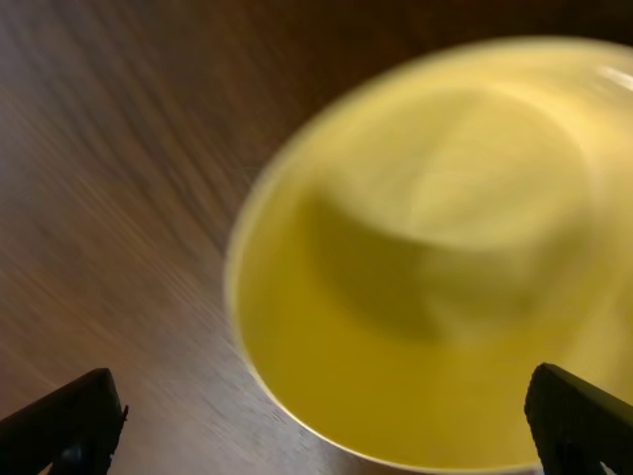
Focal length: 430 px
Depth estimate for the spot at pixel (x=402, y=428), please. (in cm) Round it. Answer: About 13 cm
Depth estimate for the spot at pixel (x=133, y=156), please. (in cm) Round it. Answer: About 14 cm
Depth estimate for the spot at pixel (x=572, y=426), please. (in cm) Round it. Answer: About 8 cm
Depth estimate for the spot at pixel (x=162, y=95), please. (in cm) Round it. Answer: About 13 cm
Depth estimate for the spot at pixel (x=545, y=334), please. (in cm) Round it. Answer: About 14 cm
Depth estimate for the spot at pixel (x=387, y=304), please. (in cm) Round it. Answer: About 15 cm
